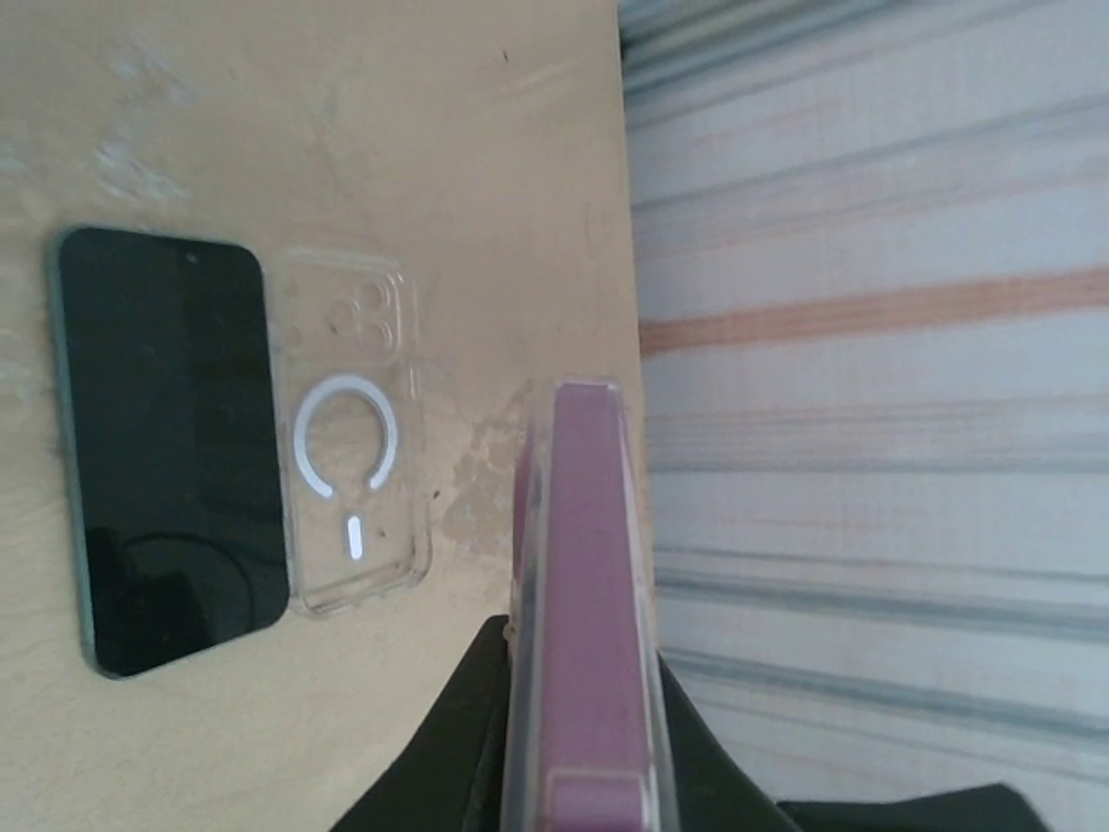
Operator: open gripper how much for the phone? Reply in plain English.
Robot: Close to 2.8 inches.
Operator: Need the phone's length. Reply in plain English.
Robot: Estimated 5.7 inches.
